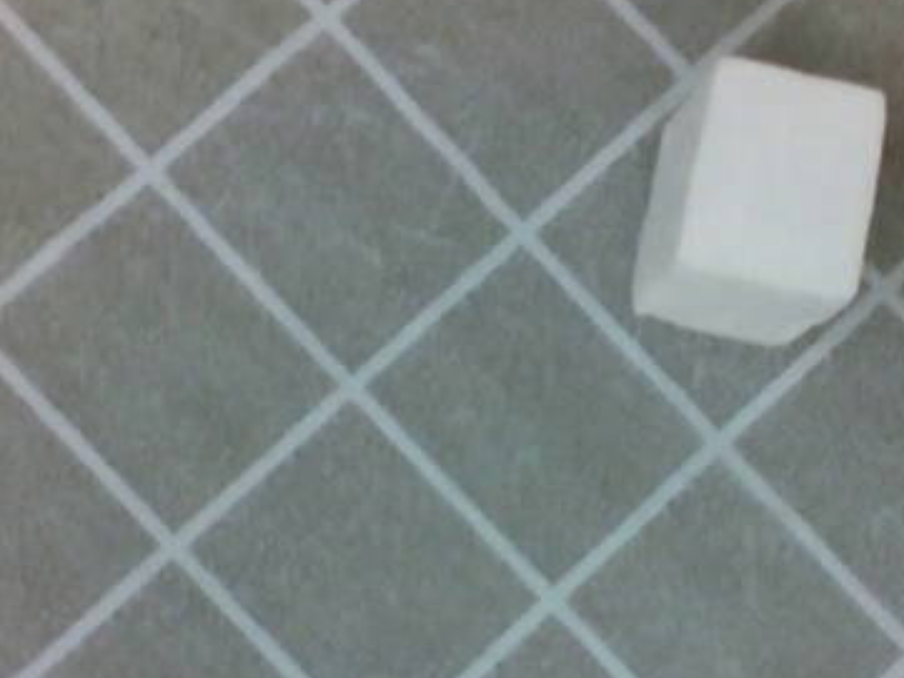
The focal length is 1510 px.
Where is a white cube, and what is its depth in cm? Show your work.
Location: (762, 198)
Opposite edges: (733, 338), (790, 69)
Apparent span = sqrt((790 - 733)^2 + (338 - 69)^2) = 275 px
True span: about 4.2 cm
Distance from the camera = focal length * true span / apparent span = 1510 * 4.2 / 275 = 23.1 cm
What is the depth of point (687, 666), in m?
0.248
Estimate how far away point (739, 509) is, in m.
0.250
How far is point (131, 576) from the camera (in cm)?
24.2
